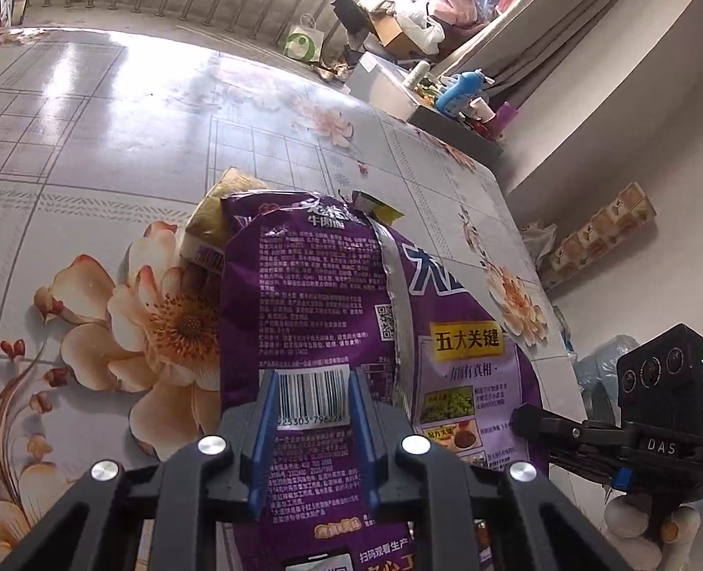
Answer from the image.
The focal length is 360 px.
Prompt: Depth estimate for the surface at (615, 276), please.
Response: 1458 millimeters

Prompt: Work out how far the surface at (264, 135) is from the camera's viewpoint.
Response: 261 millimeters

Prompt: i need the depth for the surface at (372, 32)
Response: 1402 millimeters

